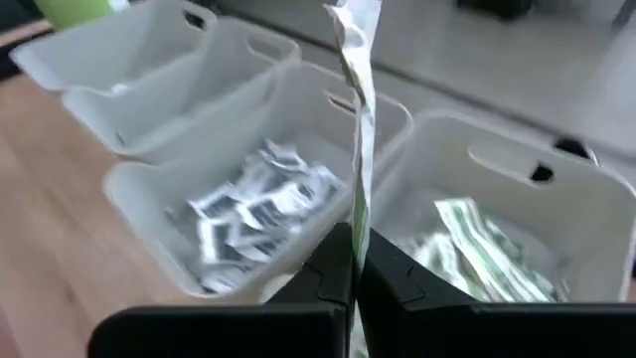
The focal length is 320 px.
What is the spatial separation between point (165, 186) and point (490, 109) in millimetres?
1714

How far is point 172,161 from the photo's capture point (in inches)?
10.05

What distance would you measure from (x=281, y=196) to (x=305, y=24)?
2.433m

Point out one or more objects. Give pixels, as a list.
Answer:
- green-and-white strip packet (359, 109)

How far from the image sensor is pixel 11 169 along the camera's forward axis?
0.350 meters

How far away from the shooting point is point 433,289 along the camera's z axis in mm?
62

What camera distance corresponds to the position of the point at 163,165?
251 mm

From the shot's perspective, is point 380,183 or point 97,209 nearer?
point 380,183

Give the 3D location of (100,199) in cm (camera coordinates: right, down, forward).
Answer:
(-22.0, 2.0, 31.4)

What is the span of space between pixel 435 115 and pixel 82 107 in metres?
0.304

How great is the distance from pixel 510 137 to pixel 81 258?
1.151 feet

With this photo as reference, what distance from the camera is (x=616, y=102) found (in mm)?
1599

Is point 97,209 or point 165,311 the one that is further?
point 97,209

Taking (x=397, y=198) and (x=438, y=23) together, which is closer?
(x=397, y=198)

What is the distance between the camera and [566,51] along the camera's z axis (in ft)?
6.342

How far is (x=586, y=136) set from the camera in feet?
4.800

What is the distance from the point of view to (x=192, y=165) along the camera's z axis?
0.884 feet

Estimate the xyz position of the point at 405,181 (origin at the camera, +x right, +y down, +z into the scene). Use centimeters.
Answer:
(6.7, 0.2, 27.0)
